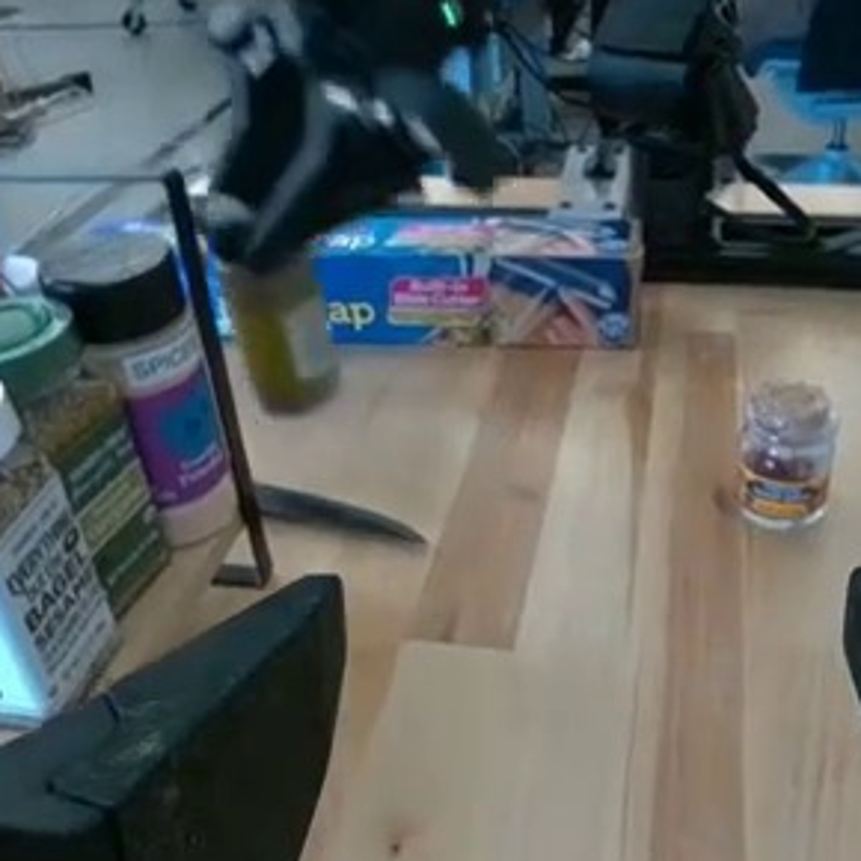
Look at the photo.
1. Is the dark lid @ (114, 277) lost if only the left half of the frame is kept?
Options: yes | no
no
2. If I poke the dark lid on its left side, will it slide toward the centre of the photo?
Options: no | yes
yes
